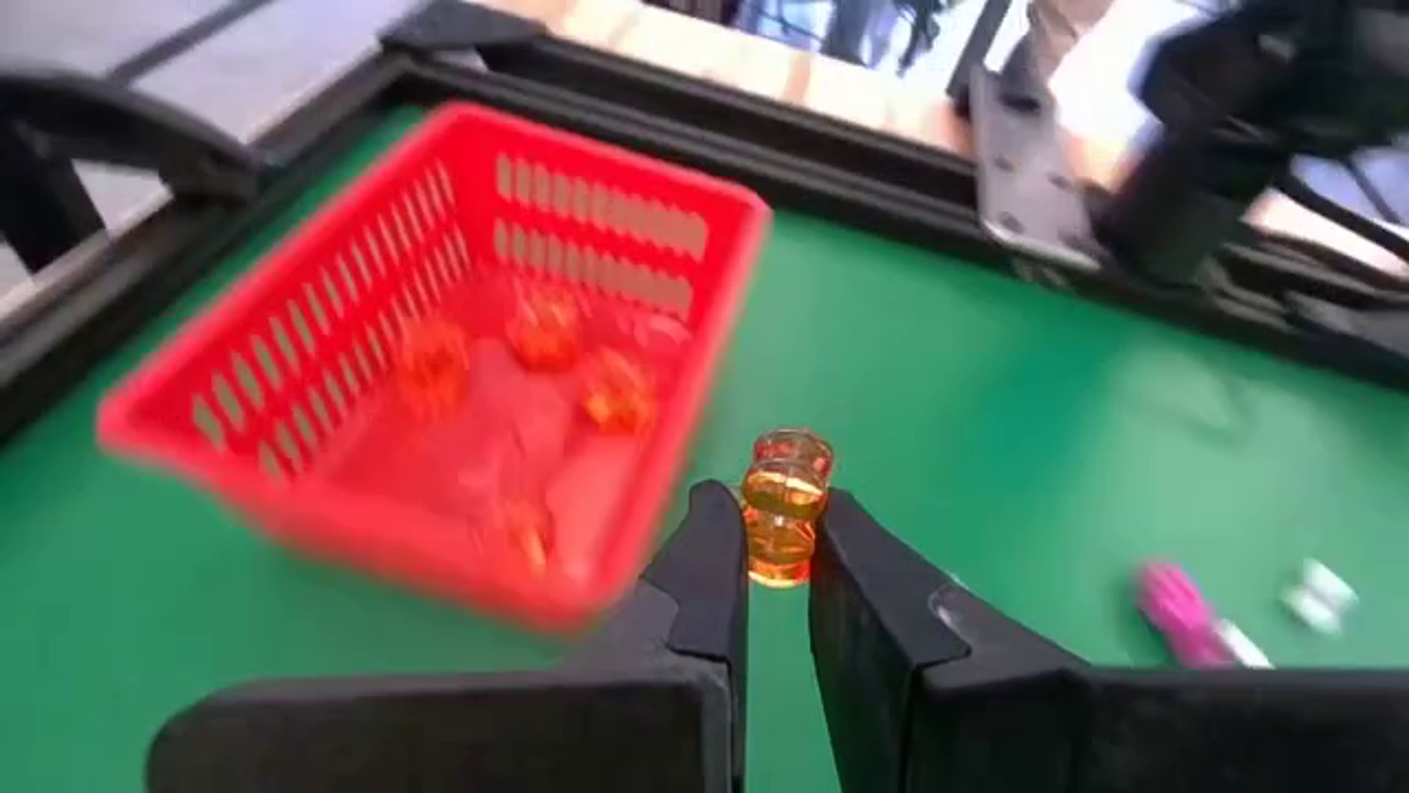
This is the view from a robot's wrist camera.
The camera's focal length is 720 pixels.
Operator: Could you tell me the width of the orange trinket @ (784, 505)? Measure in cm.
Robot: Around 1.1 cm across.
Operator: Give the true size of the orange trinket @ (784, 505) along its longest axis. Measure in cm.
Robot: Around 2.3 cm, longest side.
